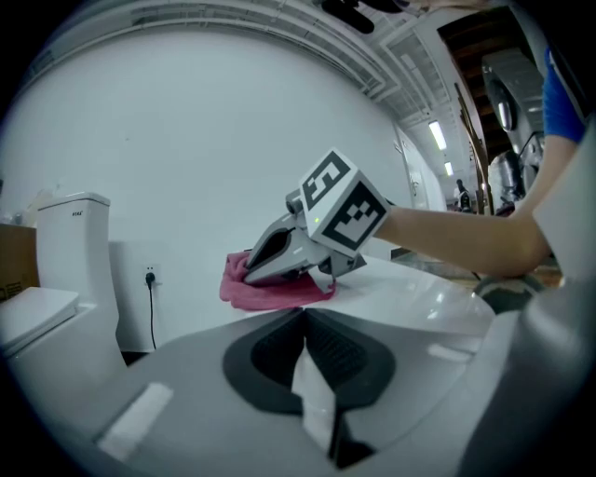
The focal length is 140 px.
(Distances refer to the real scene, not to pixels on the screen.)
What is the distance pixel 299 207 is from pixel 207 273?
54.9 cm

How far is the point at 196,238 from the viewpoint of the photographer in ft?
1.609

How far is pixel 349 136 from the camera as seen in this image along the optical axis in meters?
1.056

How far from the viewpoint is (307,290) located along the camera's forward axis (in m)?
0.178

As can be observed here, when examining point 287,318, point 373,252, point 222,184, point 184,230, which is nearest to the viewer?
point 287,318

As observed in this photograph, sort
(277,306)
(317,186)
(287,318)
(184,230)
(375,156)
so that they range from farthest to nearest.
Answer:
(375,156) → (184,230) → (277,306) → (317,186) → (287,318)

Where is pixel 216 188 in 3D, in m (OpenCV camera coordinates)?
(-0.373, -0.217, 0.542)

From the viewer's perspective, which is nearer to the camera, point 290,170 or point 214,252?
point 214,252

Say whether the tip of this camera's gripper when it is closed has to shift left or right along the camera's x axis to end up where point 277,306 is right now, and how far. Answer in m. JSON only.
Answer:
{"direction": "left", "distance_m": 0.036}

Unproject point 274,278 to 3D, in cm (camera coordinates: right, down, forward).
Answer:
(-3.4, 4.9, 16.7)

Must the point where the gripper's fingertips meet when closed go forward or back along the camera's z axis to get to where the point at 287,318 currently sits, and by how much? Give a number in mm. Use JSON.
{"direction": "back", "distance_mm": 21}

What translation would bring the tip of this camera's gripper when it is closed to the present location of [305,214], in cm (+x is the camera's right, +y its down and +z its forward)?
(-0.4, -7.4, 1.3)

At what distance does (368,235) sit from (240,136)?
0.800 metres

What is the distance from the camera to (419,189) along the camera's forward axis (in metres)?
2.020

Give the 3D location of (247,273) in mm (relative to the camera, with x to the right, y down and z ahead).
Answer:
(-71, 46, 173)

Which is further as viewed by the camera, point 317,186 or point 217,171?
point 217,171

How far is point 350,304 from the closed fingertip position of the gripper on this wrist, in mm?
80

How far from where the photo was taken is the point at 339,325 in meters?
0.075

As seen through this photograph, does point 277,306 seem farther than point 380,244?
No

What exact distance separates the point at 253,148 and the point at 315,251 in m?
0.736

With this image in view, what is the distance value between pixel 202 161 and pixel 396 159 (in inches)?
84.95

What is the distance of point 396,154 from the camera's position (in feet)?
5.246

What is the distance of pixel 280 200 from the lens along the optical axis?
69.6 centimetres

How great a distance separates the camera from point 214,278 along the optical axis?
51.6 cm

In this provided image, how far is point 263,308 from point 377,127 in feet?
7.302

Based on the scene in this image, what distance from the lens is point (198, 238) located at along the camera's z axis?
0.496 meters

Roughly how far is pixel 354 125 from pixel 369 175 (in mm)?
559
